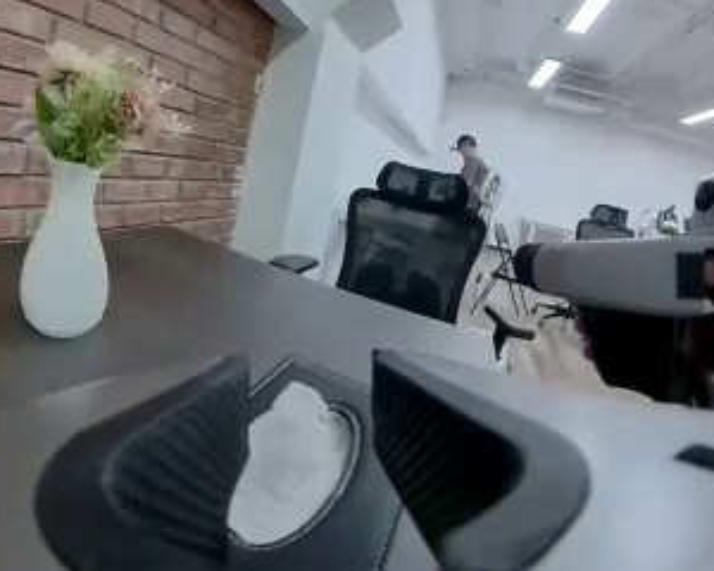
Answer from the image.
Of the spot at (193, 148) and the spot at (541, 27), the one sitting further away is the spot at (541, 27).
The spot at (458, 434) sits 0.09m from the camera.
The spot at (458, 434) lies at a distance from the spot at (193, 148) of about 0.97m.
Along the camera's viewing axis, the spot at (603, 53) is 3.33m out.
